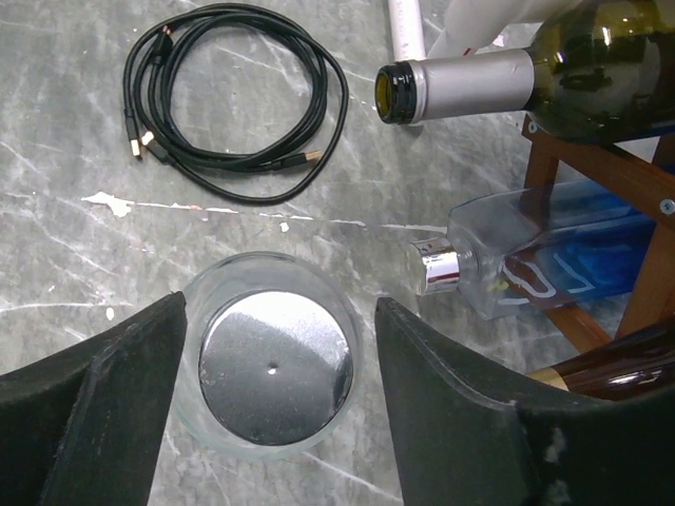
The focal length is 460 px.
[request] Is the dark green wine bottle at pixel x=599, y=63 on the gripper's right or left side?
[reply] right
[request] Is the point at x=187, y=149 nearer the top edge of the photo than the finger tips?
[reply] yes
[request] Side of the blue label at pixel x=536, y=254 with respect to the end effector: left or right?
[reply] right
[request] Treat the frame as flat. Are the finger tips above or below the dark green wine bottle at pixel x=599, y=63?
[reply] below
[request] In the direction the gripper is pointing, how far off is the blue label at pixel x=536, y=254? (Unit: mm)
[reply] 85 mm
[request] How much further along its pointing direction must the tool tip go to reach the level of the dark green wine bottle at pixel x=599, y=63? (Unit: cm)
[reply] 12.2 cm
